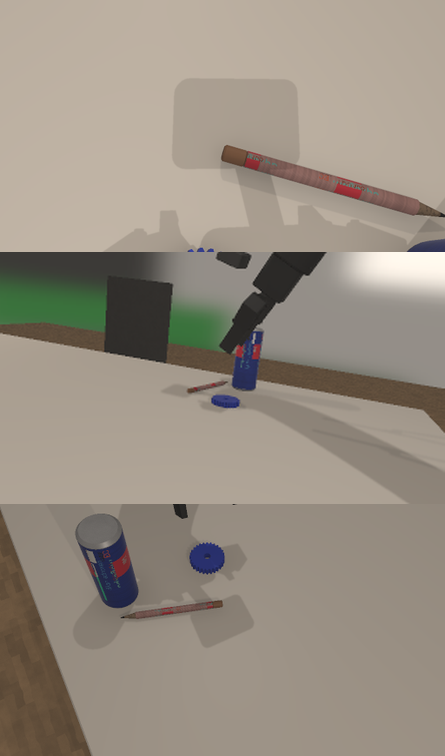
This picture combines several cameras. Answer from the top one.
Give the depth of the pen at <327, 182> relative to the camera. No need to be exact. About 25 centimeters.
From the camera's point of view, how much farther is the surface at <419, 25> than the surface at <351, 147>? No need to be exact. Something like 4 centimeters.
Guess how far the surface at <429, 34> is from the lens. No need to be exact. Somewhere near 31 centimeters.
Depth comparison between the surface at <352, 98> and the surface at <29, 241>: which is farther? That's the surface at <352, 98>.
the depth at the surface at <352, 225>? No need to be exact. The depth is 25 centimeters.
